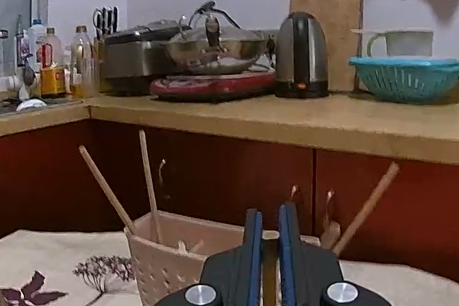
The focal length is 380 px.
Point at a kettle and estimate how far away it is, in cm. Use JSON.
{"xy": [302, 56], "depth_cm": 96.8}
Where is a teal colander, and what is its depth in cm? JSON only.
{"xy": [408, 76], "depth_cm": 83.9}
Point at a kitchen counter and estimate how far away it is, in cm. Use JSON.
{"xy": [328, 124], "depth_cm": 64.4}
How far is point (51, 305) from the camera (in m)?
0.411
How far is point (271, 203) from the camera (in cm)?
74.4
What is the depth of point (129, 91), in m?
1.193
